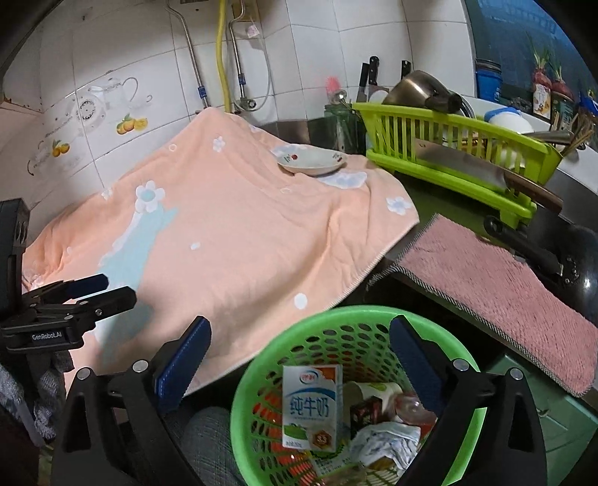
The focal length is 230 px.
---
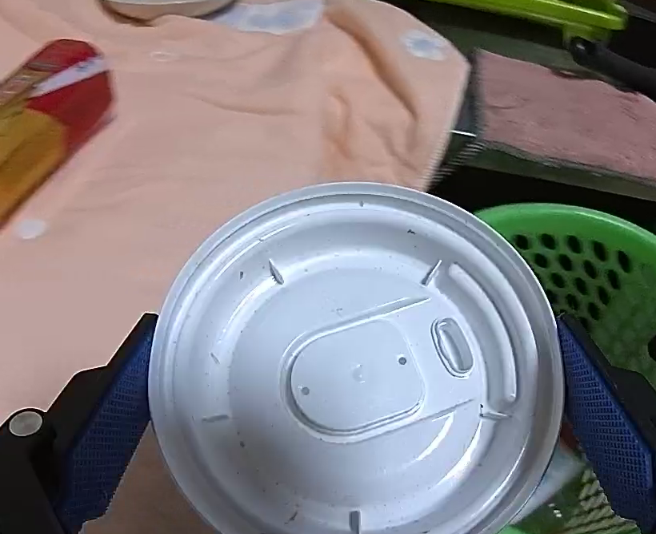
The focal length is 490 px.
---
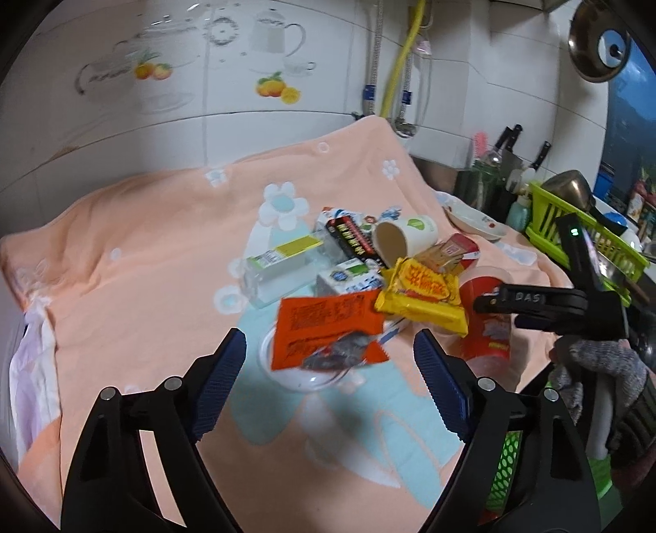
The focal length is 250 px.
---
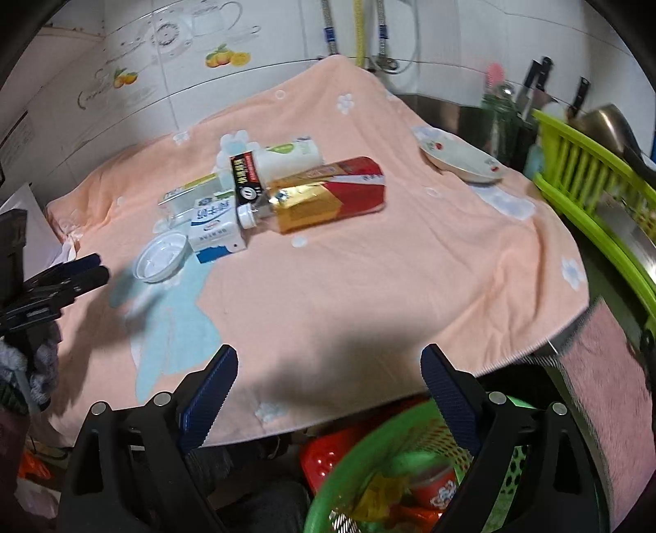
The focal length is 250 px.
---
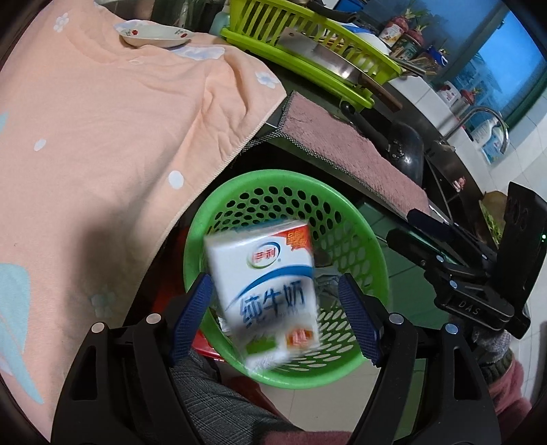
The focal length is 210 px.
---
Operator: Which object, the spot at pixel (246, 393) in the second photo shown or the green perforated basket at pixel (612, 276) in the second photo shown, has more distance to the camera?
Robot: green perforated basket at pixel (612, 276) in the second photo shown
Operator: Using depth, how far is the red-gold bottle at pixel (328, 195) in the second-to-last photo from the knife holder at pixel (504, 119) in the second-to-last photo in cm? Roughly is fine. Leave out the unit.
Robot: 52
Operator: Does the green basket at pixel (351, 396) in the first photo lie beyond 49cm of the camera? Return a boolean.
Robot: false
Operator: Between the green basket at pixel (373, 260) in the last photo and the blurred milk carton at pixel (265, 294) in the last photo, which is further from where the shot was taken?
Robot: green basket
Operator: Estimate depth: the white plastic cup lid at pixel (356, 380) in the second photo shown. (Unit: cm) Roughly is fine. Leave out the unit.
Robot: 11
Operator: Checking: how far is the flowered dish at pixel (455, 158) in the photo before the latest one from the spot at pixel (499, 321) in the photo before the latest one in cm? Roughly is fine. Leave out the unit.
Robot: 38
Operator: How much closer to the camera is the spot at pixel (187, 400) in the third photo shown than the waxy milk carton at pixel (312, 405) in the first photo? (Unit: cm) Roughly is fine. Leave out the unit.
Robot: 15
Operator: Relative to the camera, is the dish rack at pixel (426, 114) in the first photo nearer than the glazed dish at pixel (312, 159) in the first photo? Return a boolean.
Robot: true
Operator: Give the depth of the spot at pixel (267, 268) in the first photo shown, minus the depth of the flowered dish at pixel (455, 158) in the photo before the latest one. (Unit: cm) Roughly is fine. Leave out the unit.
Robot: -13
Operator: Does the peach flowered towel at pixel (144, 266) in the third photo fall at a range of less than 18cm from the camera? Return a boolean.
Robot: false
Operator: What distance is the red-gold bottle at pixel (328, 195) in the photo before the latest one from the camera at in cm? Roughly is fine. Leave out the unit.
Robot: 28
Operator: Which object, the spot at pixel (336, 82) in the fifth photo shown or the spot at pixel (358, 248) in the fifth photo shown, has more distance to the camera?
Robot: spot at pixel (336, 82) in the fifth photo shown
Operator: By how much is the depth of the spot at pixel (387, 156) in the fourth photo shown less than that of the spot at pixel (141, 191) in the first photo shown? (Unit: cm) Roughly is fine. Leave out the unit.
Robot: 13
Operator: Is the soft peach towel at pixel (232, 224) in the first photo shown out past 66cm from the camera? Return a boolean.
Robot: false
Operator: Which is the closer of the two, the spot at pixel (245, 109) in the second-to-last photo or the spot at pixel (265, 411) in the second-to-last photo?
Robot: spot at pixel (265, 411) in the second-to-last photo
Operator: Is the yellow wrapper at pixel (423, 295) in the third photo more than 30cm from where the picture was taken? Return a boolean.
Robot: false
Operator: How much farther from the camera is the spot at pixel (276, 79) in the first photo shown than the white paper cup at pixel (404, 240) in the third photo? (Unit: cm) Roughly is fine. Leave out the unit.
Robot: 32
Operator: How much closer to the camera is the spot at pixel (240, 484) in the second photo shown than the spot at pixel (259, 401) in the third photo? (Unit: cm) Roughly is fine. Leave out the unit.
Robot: 10
